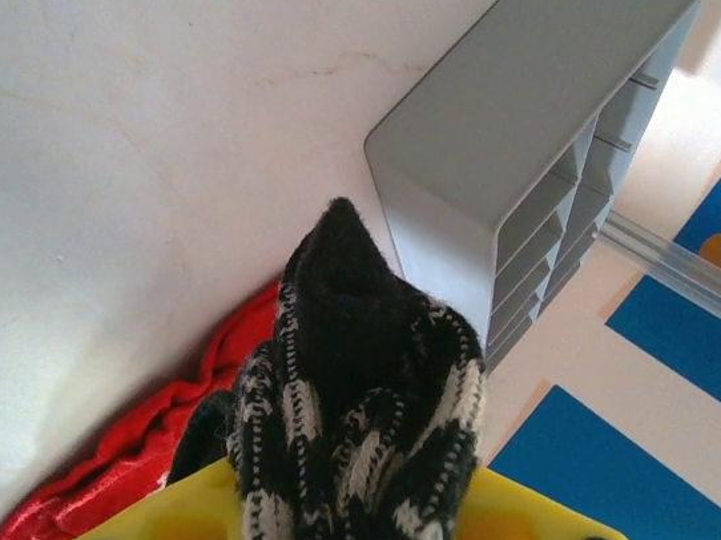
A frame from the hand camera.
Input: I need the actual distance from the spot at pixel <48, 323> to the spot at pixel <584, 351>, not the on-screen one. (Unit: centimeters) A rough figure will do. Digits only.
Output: 71
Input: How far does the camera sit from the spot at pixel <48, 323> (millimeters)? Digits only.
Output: 174
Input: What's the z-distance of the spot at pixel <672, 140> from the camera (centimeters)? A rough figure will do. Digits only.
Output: 60
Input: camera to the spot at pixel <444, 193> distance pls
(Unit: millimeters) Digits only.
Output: 234
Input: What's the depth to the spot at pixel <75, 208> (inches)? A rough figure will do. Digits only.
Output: 6
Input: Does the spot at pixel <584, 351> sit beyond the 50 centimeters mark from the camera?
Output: yep
